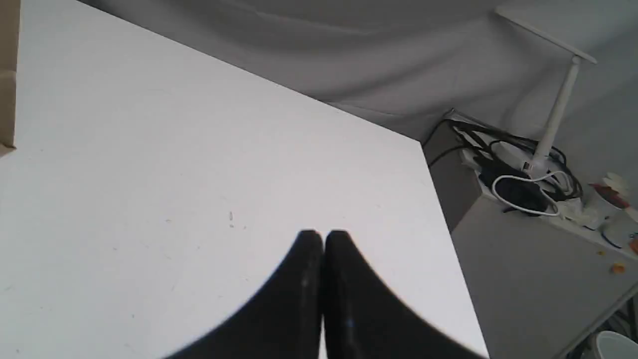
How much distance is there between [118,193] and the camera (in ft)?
1.262

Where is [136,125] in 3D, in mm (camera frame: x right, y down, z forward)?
(-193, -30, 469)

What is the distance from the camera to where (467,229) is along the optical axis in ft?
3.561

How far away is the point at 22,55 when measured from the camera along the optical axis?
19.09 inches

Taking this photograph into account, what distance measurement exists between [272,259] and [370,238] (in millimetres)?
125

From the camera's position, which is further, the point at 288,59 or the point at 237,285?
the point at 288,59

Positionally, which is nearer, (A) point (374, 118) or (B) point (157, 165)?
(B) point (157, 165)

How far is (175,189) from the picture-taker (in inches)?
16.40

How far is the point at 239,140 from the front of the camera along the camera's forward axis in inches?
20.75

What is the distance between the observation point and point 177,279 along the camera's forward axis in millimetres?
339

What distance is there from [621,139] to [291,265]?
58.91 inches

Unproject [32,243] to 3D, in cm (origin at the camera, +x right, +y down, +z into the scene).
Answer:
(-20.1, 6.1, 31.5)

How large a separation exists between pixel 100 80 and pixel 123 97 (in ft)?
0.121

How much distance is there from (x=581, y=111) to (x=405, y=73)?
1.670 feet

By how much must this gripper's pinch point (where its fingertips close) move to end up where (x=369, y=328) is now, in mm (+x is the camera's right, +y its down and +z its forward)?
(7, -3, -52)

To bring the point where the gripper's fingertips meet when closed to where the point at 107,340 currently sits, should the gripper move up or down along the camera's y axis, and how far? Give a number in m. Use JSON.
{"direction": "down", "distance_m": 0.086}

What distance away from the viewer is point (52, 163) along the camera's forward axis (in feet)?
1.249

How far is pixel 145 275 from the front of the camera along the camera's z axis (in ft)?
1.088

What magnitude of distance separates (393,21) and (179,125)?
0.816 metres

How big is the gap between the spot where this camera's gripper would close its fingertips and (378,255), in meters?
0.354

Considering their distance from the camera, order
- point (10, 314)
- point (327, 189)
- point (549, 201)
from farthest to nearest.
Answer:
point (549, 201) → point (327, 189) → point (10, 314)

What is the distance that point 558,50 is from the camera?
4.001ft

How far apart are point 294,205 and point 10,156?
0.250 metres

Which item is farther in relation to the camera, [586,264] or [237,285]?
[586,264]

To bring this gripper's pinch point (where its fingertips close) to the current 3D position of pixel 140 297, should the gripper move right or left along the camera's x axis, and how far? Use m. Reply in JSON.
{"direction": "left", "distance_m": 0.127}

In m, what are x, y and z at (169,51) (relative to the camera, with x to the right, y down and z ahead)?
(-0.216, -0.145, 0.637)

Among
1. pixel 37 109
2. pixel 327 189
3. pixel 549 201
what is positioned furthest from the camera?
pixel 549 201
